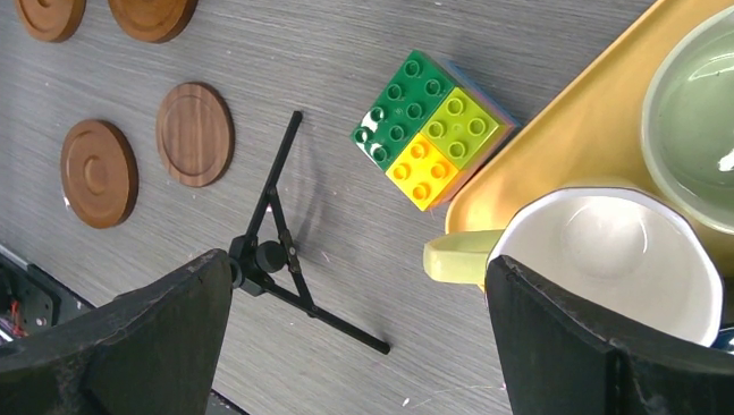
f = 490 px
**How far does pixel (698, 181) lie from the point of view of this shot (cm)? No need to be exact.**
About 25 centimetres.

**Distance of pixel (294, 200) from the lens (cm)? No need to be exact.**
About 39 centimetres.

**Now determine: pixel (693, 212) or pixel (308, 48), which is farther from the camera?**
Pixel (308, 48).

